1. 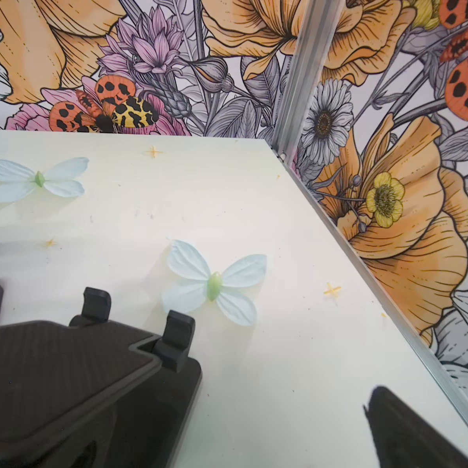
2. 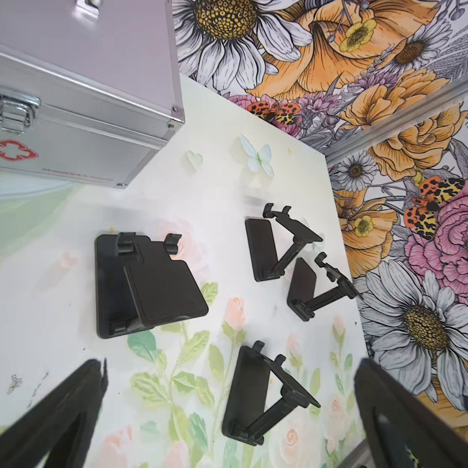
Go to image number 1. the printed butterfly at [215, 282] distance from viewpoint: 26 centimeters
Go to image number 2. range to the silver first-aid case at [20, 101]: 20 centimeters
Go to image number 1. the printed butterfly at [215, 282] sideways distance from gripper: 3 centimeters left
